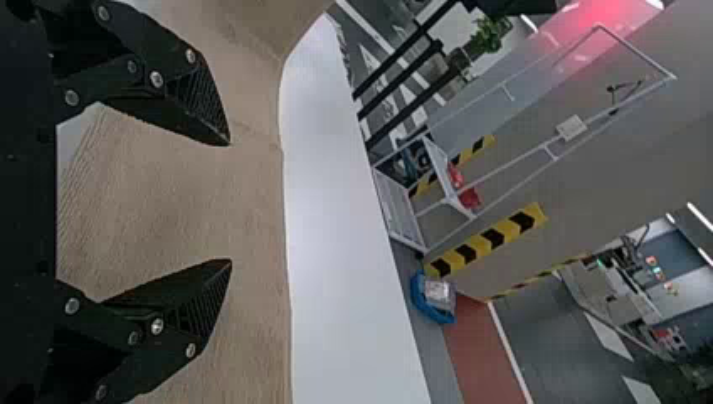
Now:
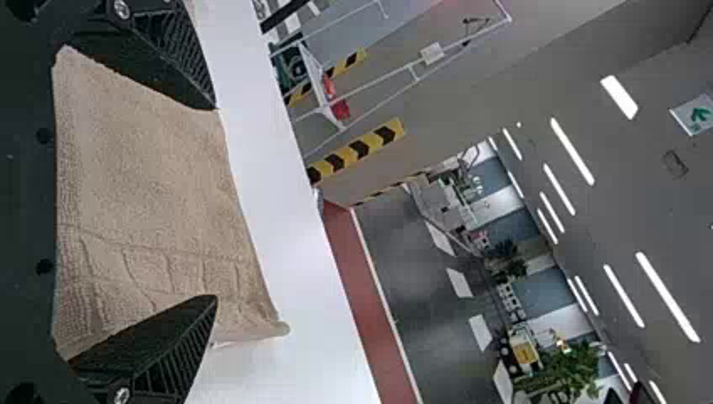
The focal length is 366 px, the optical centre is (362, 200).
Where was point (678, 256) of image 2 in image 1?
out of view
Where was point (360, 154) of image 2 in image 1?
[494, 243]
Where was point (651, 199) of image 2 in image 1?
out of view
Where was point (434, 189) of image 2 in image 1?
[592, 273]
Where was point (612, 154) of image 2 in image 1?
out of view
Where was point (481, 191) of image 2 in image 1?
[661, 273]
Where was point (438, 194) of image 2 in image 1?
[598, 279]
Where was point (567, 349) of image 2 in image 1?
out of view
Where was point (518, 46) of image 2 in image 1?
[692, 105]
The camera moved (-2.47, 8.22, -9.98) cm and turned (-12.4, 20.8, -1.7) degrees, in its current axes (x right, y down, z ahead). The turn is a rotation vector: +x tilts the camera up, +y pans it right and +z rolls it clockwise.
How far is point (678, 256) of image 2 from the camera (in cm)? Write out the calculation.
In image 1: out of view, so can't triangulate
Depth ≈ 411.6 cm
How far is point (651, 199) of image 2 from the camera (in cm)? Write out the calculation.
In image 1: out of view, so can't triangulate
Depth ≈ 407.8 cm
